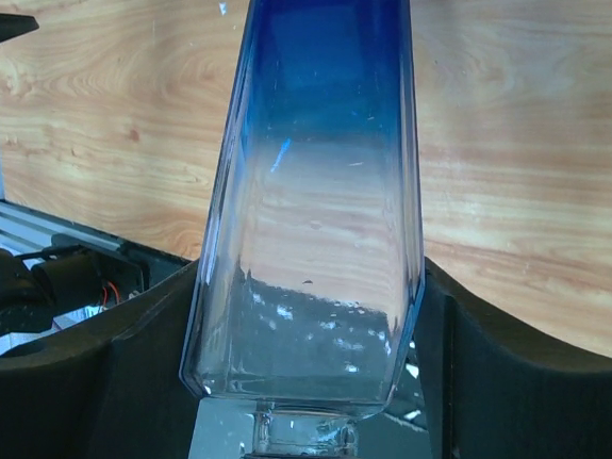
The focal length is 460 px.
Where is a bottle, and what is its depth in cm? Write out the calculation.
Location: (309, 285)
Edges: (214, 189), (421, 224)
Size in pixels = sqrt((421 - 214)^2 + (224 - 189)^2) = 210 px
True size: about 5.6 cm
Depth = focal length * true size / size in pixels = 460 * 5.6 / 210 = 12.3 cm
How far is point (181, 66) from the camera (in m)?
0.406
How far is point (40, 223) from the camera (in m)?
0.618
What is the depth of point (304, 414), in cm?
10.9
